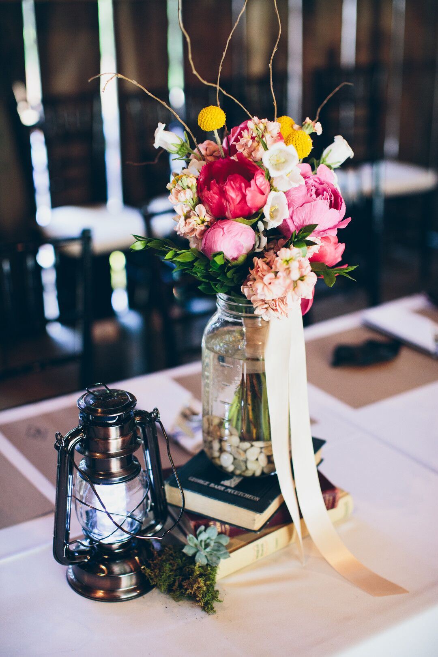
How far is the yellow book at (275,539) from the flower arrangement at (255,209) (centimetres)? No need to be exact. 33
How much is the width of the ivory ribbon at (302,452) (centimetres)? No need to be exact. 4
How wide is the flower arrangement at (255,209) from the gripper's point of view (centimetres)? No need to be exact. 21
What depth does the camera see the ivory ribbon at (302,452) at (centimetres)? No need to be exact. 104
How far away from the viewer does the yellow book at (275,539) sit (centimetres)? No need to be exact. 105
